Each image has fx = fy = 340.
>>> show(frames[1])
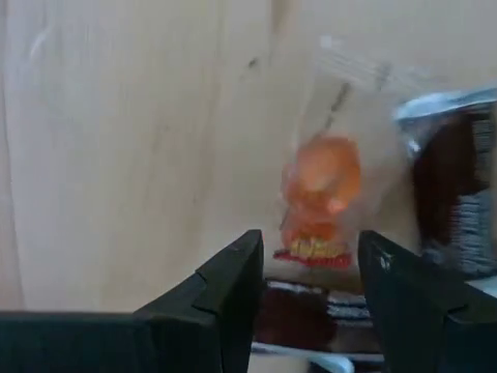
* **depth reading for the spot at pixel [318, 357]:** 11 centimetres
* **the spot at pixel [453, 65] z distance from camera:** 10 centimetres
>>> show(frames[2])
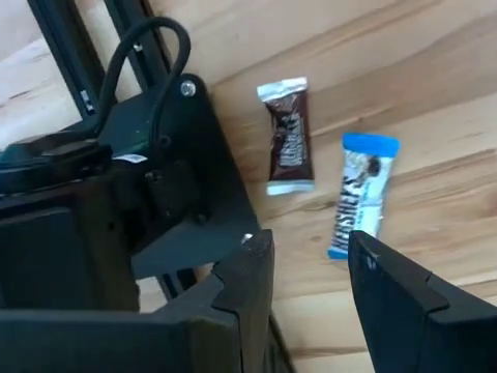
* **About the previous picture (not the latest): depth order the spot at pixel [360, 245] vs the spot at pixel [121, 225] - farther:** the spot at pixel [121, 225]
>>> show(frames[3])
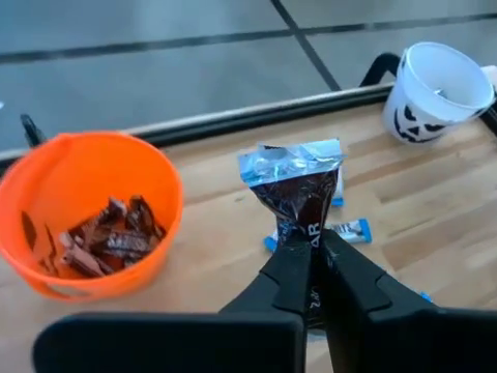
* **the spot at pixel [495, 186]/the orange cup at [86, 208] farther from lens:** the spot at pixel [495, 186]
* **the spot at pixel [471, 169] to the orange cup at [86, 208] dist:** 59 centimetres
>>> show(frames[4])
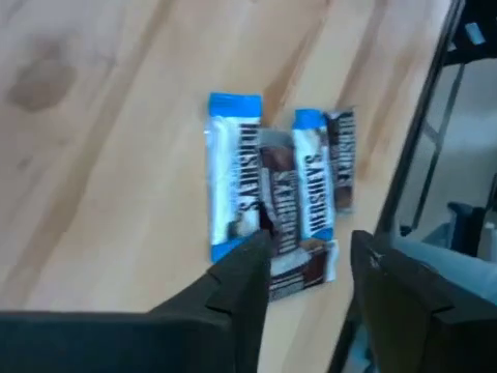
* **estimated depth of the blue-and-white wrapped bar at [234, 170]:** 19 centimetres
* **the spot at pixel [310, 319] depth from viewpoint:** 25 centimetres
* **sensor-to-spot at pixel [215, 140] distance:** 19 centimetres
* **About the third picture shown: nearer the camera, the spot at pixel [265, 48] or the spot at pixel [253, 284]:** the spot at pixel [253, 284]
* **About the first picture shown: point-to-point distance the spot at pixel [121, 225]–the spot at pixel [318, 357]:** 9 centimetres
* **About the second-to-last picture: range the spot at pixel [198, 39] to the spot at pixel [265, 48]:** 39 centimetres
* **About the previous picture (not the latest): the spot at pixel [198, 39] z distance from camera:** 196 centimetres
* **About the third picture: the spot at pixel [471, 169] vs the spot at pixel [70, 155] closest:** the spot at pixel [70, 155]
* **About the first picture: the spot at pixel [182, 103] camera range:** 11 centimetres
